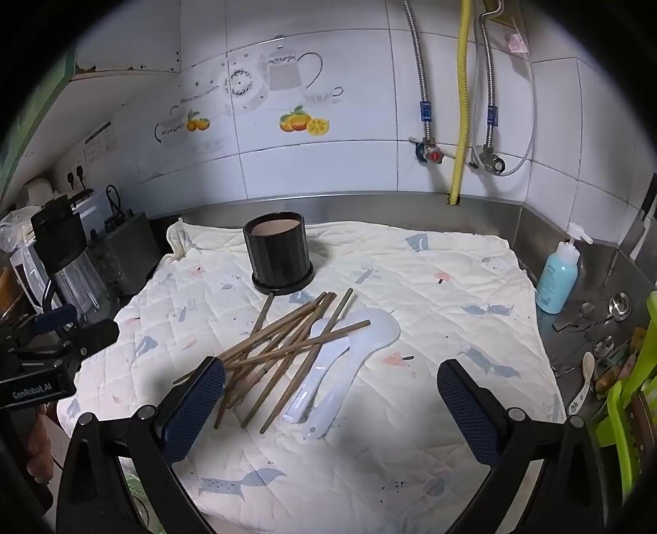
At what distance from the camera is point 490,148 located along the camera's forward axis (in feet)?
1.181

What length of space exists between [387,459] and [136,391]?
340 millimetres

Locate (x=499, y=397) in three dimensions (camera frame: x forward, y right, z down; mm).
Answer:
(222, 198, 132)

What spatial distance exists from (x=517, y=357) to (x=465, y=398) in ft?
0.906

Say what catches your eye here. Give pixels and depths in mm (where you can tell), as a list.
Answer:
- yellow hose [462,103]: 326 mm
- green rack [618,424]
- blue soap bottle [559,275]

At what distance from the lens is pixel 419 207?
0.478m

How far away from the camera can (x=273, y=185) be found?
508 mm

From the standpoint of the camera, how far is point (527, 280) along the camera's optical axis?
1.080 feet

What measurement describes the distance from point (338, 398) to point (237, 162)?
1.632 ft

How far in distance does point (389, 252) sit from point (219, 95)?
1.630ft

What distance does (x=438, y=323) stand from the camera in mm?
330

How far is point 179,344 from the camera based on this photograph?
334 millimetres

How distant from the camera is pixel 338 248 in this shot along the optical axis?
1.689 feet

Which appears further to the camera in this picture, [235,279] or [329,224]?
[329,224]

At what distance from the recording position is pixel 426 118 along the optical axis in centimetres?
35.9

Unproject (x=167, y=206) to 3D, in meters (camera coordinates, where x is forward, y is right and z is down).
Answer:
(0.551, -0.433, -0.208)

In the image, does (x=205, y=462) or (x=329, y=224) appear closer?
(x=205, y=462)

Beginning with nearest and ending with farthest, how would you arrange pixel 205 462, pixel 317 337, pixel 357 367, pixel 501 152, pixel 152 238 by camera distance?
pixel 205 462
pixel 357 367
pixel 317 337
pixel 501 152
pixel 152 238
